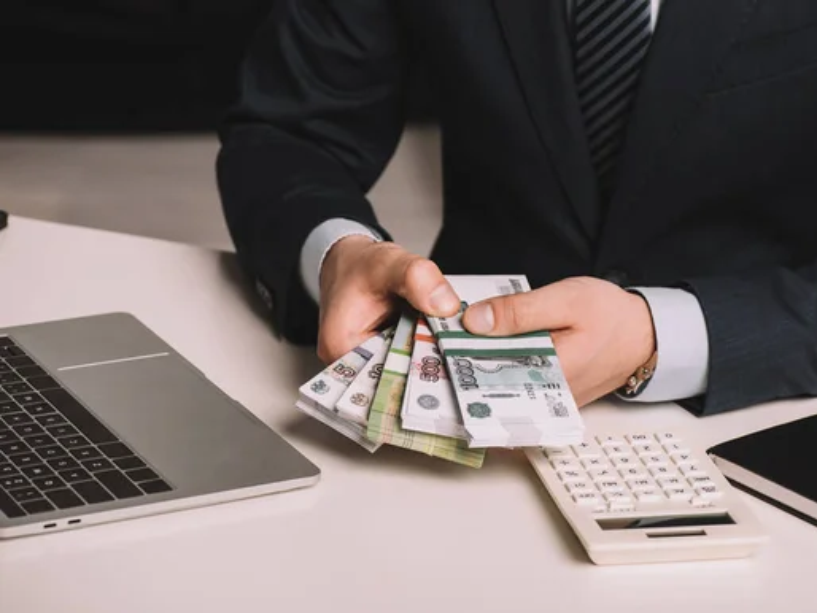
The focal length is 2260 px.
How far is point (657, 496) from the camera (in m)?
1.333
